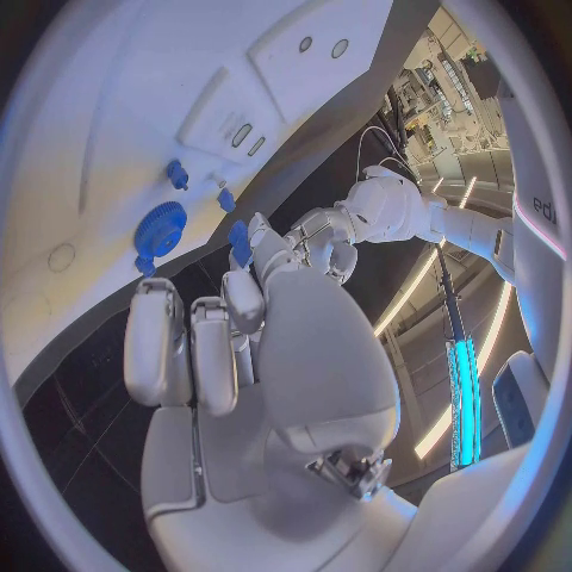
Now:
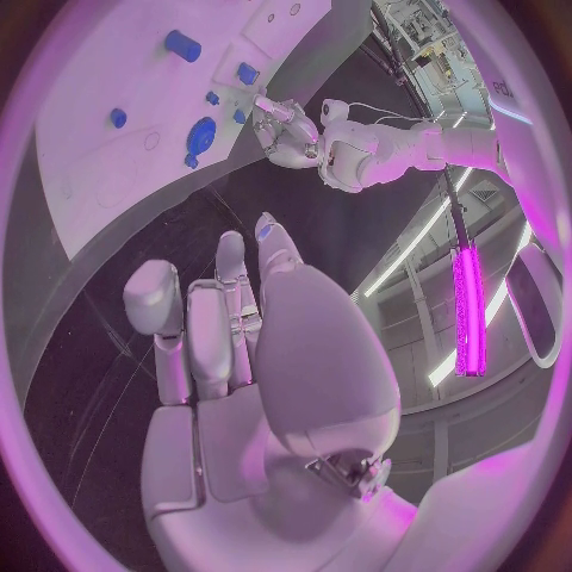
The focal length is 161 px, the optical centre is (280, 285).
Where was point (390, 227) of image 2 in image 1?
[375, 304]
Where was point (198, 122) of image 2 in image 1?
[154, 210]
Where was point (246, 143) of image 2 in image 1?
[231, 224]
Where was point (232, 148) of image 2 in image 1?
[214, 232]
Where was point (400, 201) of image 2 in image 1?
[386, 278]
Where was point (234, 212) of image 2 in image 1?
[212, 281]
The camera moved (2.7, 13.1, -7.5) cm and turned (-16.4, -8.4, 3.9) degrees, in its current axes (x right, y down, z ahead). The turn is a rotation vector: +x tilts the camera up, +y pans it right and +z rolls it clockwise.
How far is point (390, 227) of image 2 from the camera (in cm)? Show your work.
Match in image 1: (375, 304)
Lens distortion: too large to triangulate
Depth by eye ≈ 109.4 cm
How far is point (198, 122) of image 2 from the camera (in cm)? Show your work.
Match in image 1: (154, 210)
Lens distortion: too large to triangulate
Depth by eye ≈ 18.6 cm
